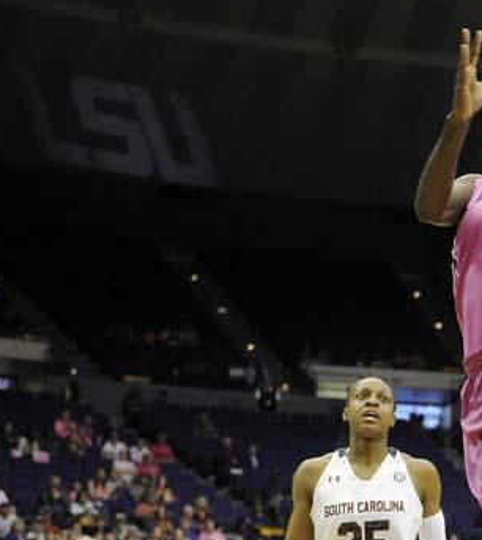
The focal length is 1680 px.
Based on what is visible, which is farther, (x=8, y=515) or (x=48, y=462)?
(x=48, y=462)

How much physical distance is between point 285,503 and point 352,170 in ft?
22.6

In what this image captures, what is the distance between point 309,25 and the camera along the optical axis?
29.5m

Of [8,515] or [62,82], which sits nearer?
[8,515]

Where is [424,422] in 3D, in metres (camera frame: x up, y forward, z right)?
(-3.25, 35.47, 3.90)

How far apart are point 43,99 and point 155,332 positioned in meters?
7.66

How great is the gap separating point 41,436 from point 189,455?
3.98 metres

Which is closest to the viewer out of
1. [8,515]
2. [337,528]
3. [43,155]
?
[337,528]

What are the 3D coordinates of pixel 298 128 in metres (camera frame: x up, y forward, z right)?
(2.57, 30.59, 1.05)

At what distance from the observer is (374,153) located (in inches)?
1221

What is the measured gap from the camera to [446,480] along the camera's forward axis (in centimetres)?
3121

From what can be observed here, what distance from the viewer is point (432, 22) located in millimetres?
29782

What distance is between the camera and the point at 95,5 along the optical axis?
2764 cm

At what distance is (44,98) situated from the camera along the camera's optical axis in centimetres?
2829

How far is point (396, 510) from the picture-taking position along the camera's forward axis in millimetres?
7439

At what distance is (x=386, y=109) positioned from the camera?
3048 centimetres

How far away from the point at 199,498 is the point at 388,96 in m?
9.53

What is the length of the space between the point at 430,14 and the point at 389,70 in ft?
3.95

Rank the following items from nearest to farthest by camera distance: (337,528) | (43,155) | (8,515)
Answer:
(337,528) → (8,515) → (43,155)

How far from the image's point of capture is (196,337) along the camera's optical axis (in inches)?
1374

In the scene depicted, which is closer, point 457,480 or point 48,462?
point 48,462

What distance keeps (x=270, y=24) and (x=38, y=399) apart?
7627 millimetres

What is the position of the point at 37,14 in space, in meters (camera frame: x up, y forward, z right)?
(4.06, 27.17, -3.25)
